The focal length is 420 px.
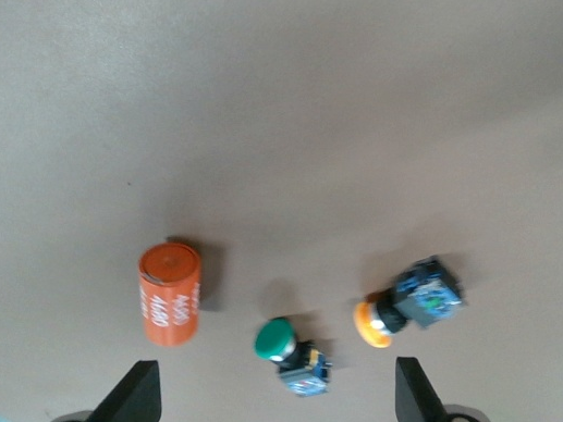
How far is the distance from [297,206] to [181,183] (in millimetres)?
86

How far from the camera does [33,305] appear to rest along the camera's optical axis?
43.5cm

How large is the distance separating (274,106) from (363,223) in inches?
4.11

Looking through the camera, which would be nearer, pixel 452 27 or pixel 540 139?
pixel 452 27

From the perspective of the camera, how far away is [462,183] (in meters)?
0.267

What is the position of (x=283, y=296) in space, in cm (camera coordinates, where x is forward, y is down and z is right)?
(36.2, 7.3, 0.2)

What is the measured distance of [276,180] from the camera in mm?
294

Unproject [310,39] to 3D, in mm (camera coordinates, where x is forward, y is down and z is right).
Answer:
(235, -96, 17)

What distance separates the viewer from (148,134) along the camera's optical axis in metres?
0.293

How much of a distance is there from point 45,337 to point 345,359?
0.322 metres

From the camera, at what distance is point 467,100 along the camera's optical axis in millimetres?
236

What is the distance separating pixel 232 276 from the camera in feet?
1.178

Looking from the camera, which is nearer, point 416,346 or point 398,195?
point 398,195

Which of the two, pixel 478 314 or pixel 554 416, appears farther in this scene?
pixel 554 416

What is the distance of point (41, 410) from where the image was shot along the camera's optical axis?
0.569 meters

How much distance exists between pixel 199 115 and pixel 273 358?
0.682 ft

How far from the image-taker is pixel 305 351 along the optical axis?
37.5 cm

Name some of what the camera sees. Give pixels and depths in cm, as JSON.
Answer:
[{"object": "green button", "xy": [290, 354], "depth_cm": 36.2}, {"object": "yellow-orange button", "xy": [411, 302], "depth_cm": 29.7}, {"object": "orange cylinder", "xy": [169, 294], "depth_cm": 32.1}]
